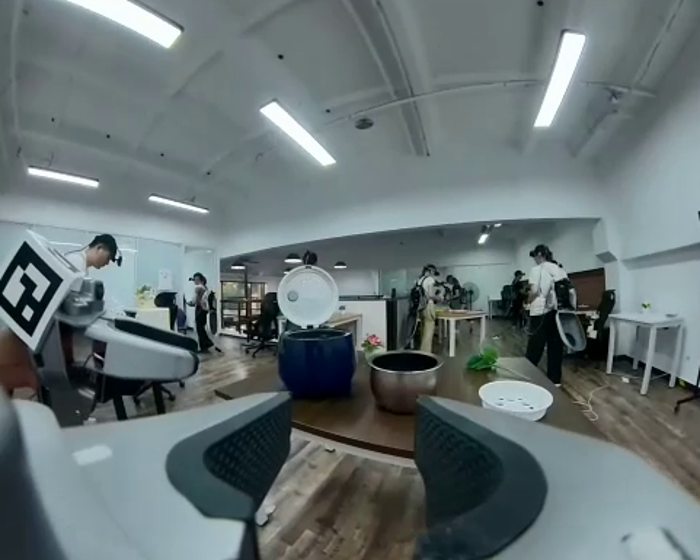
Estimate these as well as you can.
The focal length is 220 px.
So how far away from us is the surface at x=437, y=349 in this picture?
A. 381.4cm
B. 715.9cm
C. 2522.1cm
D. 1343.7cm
A.
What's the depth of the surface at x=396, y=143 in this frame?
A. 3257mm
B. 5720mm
A.
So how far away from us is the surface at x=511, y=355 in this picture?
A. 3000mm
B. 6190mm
A.
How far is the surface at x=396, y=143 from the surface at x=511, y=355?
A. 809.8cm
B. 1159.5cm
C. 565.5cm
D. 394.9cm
D.
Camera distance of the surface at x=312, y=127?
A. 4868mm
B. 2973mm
B.
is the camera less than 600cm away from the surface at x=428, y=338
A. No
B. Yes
B.
